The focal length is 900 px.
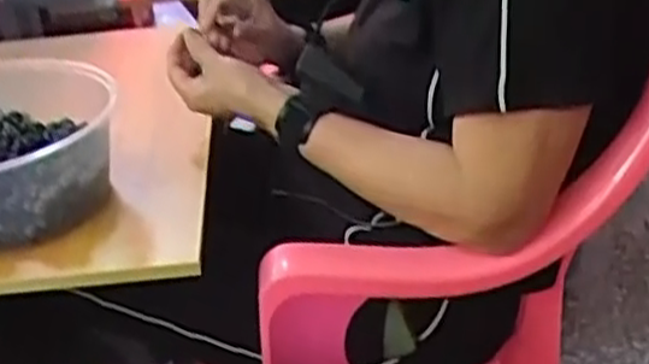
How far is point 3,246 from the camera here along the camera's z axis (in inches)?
28.40

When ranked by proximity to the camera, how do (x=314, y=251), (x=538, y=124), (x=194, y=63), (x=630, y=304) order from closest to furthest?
(x=538, y=124), (x=314, y=251), (x=194, y=63), (x=630, y=304)

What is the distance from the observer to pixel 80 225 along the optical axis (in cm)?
76.1

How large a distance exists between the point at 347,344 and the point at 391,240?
10.5 centimetres

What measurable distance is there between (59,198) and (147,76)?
0.205 meters

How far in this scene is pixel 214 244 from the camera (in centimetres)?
103.2

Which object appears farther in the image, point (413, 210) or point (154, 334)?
point (154, 334)

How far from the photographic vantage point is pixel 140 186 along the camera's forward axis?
827 millimetres

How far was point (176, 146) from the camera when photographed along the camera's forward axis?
86.0cm

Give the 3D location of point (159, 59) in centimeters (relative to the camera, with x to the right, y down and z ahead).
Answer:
(-16.4, -12.1, 89.1)

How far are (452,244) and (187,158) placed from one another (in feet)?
0.879

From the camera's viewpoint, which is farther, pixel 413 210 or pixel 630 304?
pixel 630 304

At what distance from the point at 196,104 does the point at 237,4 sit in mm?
127

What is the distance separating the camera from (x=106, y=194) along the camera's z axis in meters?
0.802

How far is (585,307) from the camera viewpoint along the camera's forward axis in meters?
1.427

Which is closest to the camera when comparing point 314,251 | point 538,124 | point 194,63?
point 538,124

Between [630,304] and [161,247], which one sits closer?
[161,247]

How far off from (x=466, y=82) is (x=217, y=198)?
312 millimetres

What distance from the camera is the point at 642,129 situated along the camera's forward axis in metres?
0.717

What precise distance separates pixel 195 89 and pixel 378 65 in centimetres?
17.9

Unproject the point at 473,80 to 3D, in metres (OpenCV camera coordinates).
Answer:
(0.139, -0.094, 0.842)

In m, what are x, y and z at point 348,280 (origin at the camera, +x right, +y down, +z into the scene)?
(0.020, 0.083, 0.753)

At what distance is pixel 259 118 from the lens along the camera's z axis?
0.847 meters
